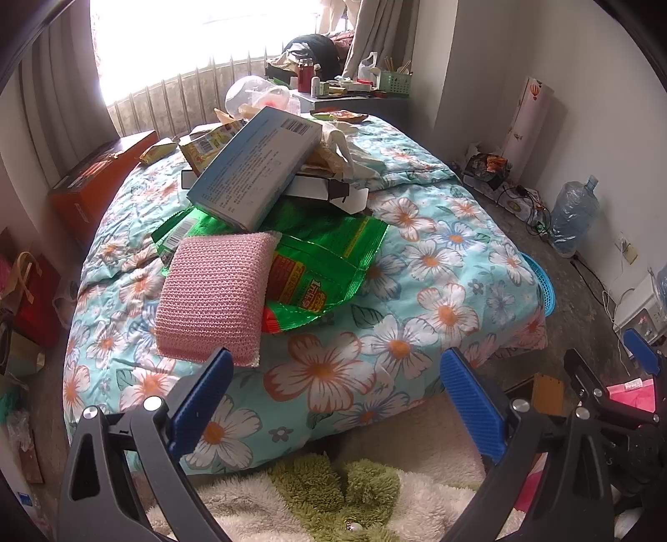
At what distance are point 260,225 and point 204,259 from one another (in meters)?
0.072

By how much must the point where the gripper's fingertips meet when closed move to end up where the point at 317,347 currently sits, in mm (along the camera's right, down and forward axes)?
(-13, 16, 64)

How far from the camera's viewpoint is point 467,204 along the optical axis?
0.331m

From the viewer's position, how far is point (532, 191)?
1147 millimetres

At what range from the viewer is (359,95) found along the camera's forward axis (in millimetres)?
1017

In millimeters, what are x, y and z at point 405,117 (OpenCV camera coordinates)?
(397, -908, 1175)

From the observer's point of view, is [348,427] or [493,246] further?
[493,246]

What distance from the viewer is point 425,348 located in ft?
0.643

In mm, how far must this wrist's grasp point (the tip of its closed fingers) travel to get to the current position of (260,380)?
77

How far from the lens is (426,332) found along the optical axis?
205 millimetres

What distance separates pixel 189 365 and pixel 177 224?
0.482 feet

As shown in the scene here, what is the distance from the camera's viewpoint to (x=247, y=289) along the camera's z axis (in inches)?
6.30

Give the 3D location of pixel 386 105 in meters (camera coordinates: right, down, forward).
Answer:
(0.264, -0.890, 1.064)

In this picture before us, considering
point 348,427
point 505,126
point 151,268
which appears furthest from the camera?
point 505,126

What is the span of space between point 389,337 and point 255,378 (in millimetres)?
109

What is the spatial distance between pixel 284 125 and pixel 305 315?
184 millimetres

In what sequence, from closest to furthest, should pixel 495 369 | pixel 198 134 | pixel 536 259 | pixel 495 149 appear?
pixel 198 134, pixel 495 369, pixel 536 259, pixel 495 149

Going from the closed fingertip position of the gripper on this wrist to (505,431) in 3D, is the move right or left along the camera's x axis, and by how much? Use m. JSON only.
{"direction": "right", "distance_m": 0.052}

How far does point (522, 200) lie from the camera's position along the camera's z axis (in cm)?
110.2

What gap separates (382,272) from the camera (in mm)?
248

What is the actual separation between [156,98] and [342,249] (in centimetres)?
238.4

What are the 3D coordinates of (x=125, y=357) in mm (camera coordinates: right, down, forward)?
(-193, 71, 172)

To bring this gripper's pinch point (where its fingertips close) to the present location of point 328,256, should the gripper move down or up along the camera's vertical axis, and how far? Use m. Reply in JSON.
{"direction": "up", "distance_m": 0.056}

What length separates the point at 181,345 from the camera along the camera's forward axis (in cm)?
14.9

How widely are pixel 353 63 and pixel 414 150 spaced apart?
3.851 ft

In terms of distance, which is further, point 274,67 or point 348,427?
point 274,67

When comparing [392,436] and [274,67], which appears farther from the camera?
[274,67]
